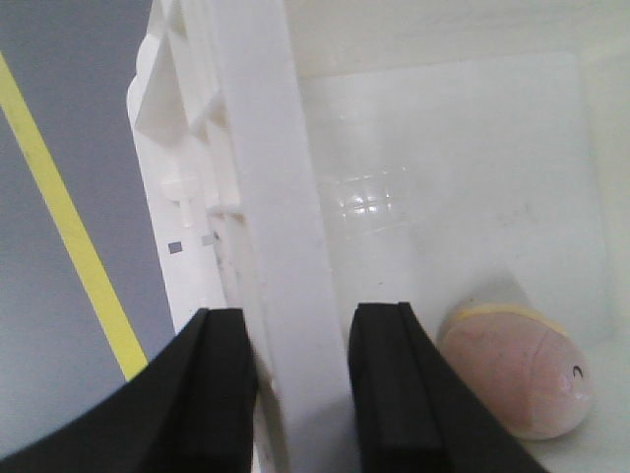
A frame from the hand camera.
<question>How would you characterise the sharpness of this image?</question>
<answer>The image is rather soft and slightly blurry, with little fine detail.</answer>
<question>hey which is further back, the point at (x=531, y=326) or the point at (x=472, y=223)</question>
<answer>the point at (x=472, y=223)</answer>
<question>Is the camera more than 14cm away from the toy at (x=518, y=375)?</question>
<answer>yes</answer>
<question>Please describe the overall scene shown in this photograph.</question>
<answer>Two black gripper fingers reach up from the bottom of the view and are positioned on either side of the rim of a white plastic container. A rounded, pinkish object with a dark curved mark on it lies inside the container. Outside the container, to the left, is a grey surface crossed by a yellow stripe.</answer>
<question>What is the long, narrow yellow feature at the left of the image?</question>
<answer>A stripe on the grey surface</answer>
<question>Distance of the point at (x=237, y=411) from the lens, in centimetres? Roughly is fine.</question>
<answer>approx. 8cm</answer>
